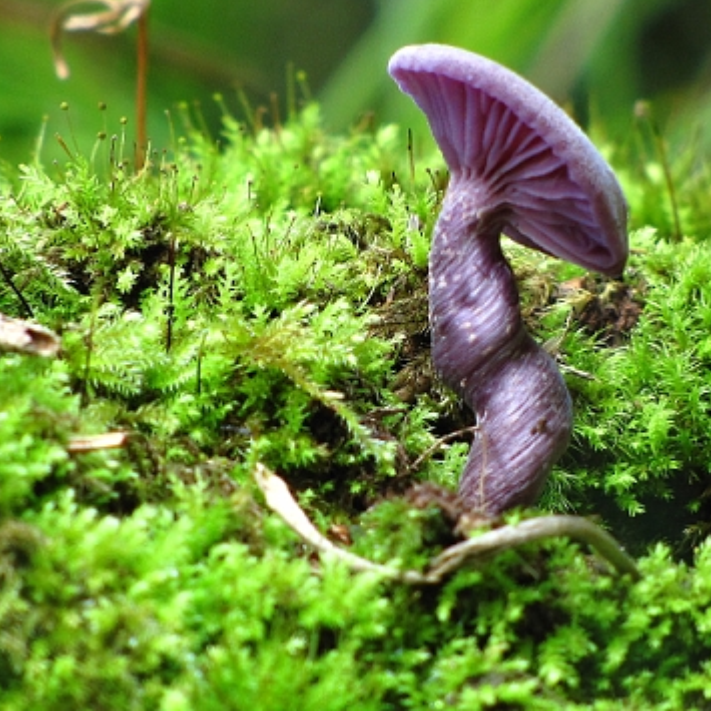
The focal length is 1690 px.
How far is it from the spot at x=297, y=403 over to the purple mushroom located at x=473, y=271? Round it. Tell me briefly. ~0.02 meters
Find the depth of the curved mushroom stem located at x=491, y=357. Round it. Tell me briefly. About 0.16 meters.
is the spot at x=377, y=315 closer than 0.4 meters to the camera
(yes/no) yes
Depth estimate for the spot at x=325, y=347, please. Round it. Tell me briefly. Close to 0.15 meters.
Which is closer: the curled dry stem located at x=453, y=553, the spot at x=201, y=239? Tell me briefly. I'd say the curled dry stem located at x=453, y=553.
